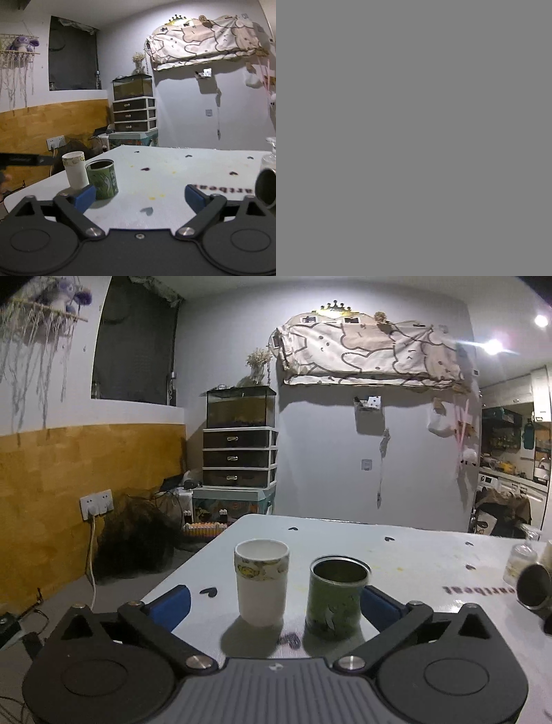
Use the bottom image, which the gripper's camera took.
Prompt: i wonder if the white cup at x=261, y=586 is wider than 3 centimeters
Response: yes

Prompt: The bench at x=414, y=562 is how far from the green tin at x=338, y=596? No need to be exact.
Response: 31 centimeters

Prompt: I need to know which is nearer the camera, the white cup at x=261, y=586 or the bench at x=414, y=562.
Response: the white cup

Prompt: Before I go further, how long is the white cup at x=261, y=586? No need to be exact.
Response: 11 centimeters

